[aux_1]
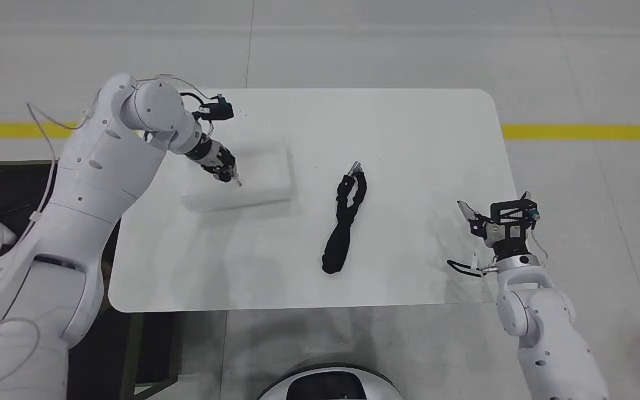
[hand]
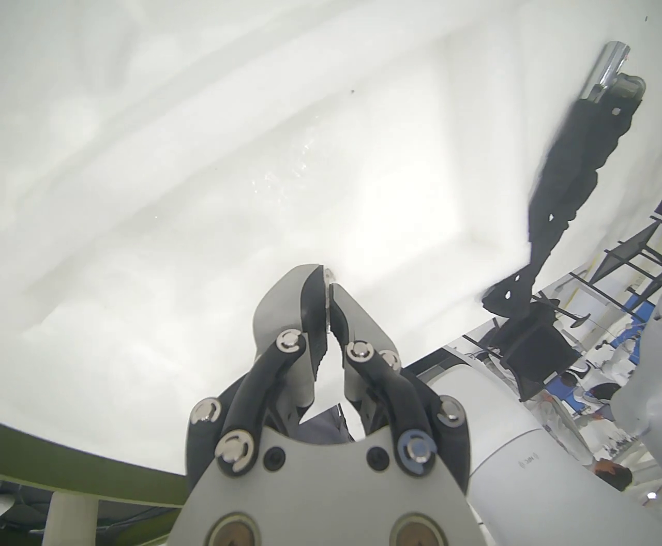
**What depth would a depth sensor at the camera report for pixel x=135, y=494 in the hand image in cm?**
Approximately 35.4 centimetres.

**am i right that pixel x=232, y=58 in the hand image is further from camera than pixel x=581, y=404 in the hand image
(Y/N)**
N.

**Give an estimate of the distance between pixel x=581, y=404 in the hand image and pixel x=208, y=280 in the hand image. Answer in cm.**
Approximately 490.0 centimetres.

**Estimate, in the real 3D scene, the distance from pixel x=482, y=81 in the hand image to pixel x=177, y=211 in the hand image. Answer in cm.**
Approximately 20.3 centimetres.

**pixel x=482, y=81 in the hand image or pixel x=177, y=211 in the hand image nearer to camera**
Pixel x=177, y=211 in the hand image.

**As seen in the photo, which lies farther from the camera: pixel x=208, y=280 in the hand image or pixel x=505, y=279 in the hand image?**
Pixel x=505, y=279 in the hand image.

